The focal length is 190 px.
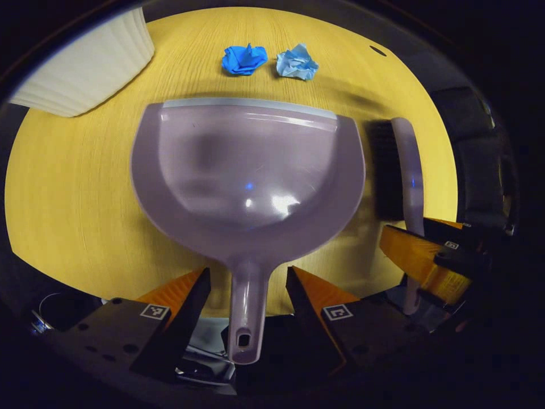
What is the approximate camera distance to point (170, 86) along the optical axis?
0.485ft

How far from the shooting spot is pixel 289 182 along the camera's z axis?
16.8 cm

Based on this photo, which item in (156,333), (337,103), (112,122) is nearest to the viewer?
(156,333)

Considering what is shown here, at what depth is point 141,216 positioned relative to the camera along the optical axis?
0.16 meters

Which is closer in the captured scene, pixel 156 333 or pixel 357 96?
pixel 156 333

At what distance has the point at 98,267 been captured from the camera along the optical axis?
14.6cm

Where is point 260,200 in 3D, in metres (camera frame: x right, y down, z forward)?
(-0.011, -0.004, 0.164)

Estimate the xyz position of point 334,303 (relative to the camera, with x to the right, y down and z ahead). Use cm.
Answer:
(3.9, 6.6, 8.9)

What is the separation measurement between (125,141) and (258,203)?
17.3cm

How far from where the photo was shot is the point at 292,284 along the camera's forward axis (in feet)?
0.44

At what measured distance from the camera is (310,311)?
0.288 feet

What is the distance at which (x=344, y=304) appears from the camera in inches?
3.22

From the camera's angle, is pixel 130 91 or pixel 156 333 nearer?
pixel 156 333

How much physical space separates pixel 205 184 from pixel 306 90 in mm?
182

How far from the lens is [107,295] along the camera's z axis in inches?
5.83

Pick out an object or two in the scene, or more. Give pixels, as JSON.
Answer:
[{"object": "lilac dustpan", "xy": [247, 170]}, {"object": "white ribbed garbage bin", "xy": [88, 68]}]

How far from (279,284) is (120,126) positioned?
0.935 ft

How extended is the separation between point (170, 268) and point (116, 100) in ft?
0.85
